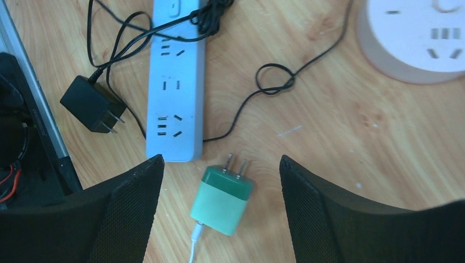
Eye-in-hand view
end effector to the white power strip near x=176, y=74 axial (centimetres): 8.5
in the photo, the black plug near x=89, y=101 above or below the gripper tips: above
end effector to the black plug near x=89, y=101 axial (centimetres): 8.3
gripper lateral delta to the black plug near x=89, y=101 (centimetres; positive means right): -12.8
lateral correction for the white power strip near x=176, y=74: left
